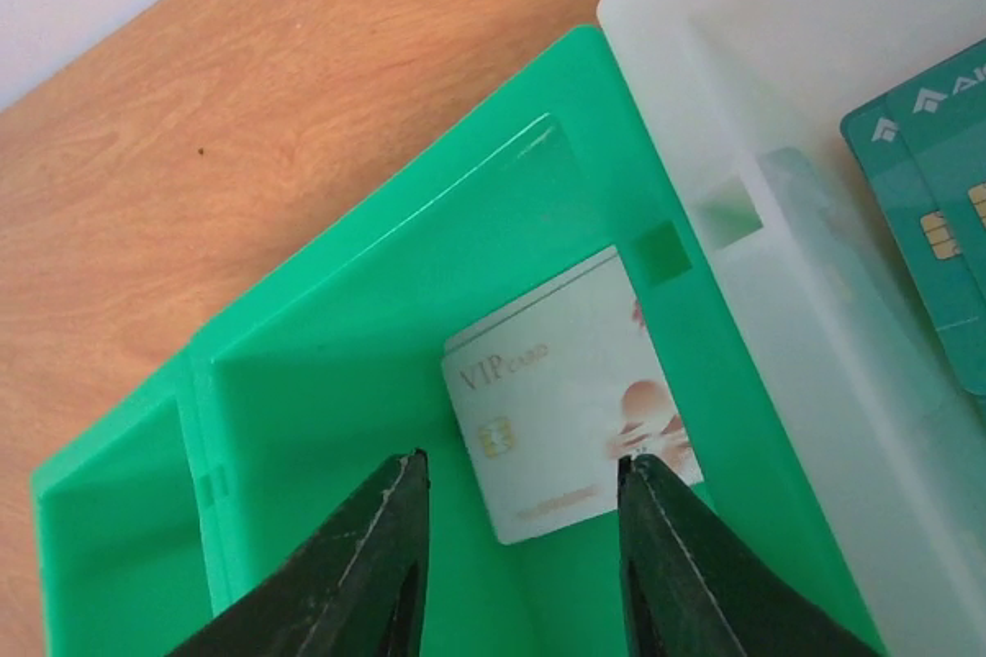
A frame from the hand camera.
Suppose the lens faces north horizontally: is the thin card near column 973, row 115 more to the west or east of the image centre? -> East
Judged from the camera's view, is the sentence 'the thin card near column 973, row 115 is not on the gripper's right' true or false? -> False
Suppose the thin card near column 973, row 115 and the whitish VIP card near column 559, row 390 were aligned directly in front of the lens, one behind the other. Which would hide the other, the whitish VIP card near column 559, row 390 or the thin card near column 973, row 115? -> The thin card
